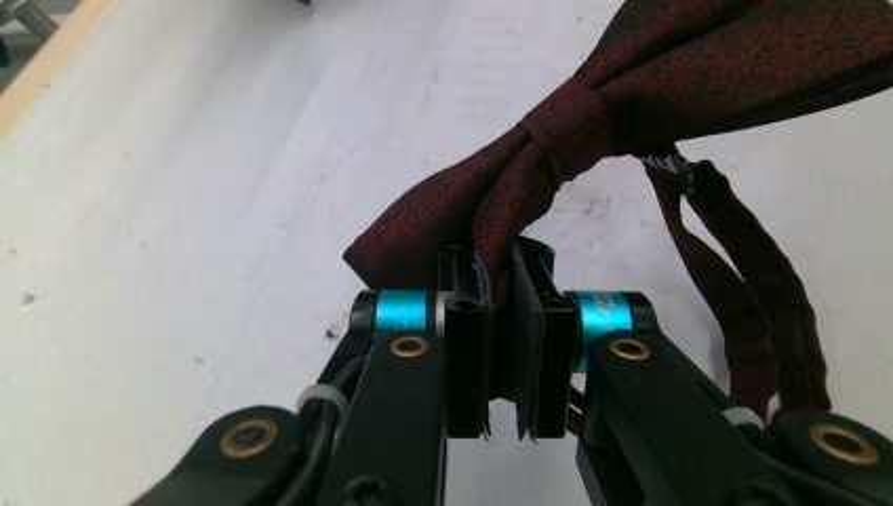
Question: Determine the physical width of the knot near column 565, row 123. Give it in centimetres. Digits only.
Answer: 1.3

